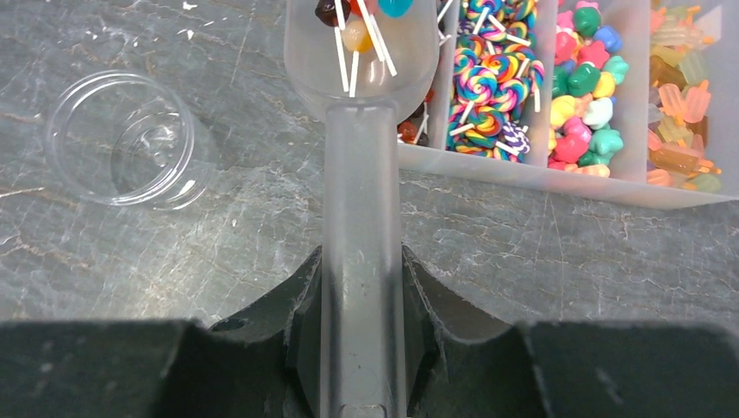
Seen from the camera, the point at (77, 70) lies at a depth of 289 mm.
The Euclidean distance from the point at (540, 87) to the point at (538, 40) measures 42 mm.
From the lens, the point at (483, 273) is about 292 mm away.
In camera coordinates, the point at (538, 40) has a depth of 282 mm.
